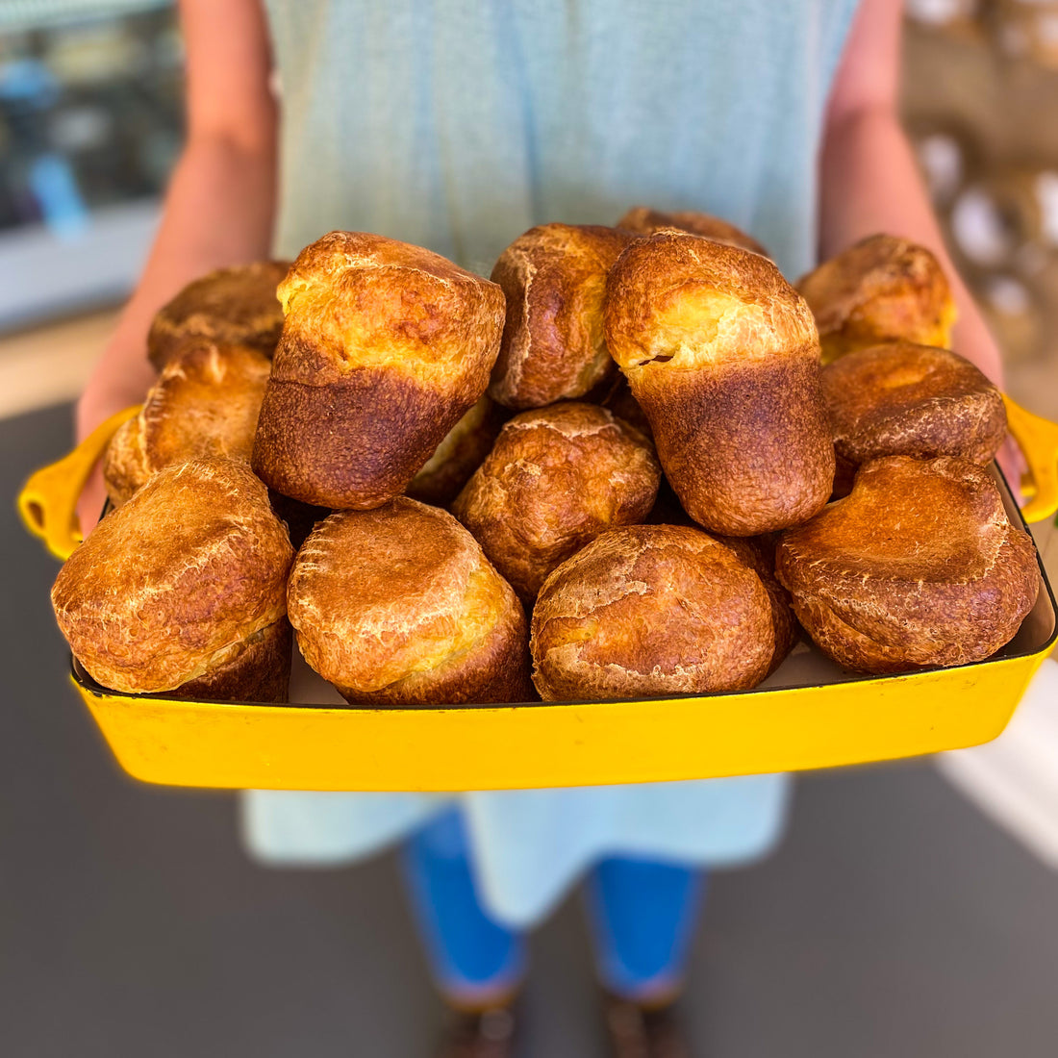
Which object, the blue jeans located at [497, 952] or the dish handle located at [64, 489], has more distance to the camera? The blue jeans
